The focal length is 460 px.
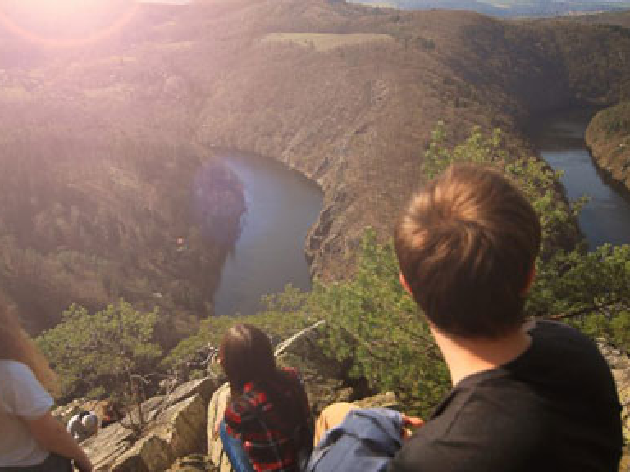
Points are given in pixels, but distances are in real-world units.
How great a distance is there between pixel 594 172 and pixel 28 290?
70.6 m

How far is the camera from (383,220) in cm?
4375

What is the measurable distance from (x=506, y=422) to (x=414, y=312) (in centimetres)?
650

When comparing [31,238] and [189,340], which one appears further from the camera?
[31,238]

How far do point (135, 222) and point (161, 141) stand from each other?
2025 cm

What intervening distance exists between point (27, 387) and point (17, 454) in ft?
2.19

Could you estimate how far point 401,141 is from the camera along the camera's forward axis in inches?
2385

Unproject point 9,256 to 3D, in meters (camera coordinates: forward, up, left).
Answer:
(29.64, -1.32, 19.92)

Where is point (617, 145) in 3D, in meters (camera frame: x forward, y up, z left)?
(70.48, 13.78, -45.63)

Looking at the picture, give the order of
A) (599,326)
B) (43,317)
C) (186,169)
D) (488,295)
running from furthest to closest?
(186,169) → (43,317) → (599,326) → (488,295)

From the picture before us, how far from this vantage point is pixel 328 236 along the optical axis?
151ft

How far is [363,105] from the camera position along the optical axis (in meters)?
76.6

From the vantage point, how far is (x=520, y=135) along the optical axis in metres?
69.3

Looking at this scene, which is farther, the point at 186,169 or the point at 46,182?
the point at 186,169

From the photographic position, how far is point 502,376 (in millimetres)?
1330

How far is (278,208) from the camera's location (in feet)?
197

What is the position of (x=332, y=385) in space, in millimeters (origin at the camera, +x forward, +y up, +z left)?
(8399, -2727, -307)

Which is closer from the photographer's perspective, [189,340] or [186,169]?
[189,340]

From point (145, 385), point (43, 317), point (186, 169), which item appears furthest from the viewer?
point (186, 169)

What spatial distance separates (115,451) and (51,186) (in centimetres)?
4018

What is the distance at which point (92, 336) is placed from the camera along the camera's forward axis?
42.3ft

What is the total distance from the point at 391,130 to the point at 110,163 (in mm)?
36319

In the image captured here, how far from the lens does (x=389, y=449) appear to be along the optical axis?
1.64 m
